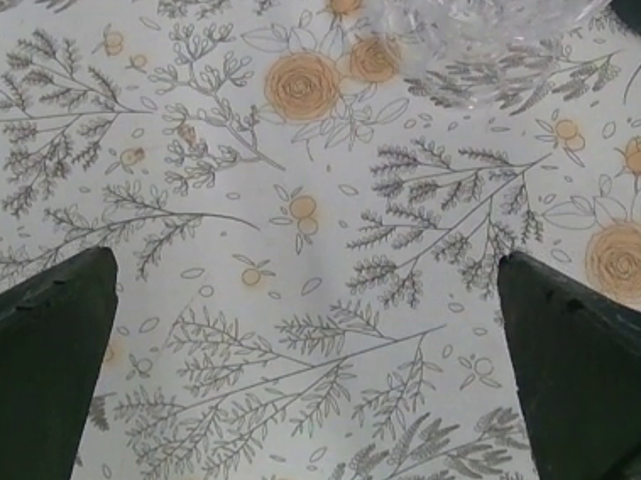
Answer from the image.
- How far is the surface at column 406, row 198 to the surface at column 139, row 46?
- ~166 millimeters
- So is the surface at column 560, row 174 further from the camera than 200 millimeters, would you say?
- yes
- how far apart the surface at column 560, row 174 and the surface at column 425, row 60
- ~90 millimeters
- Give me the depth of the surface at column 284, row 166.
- ~333 millimeters
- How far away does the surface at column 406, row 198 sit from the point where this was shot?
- ~328 millimeters
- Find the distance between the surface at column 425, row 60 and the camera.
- ~341 millimeters
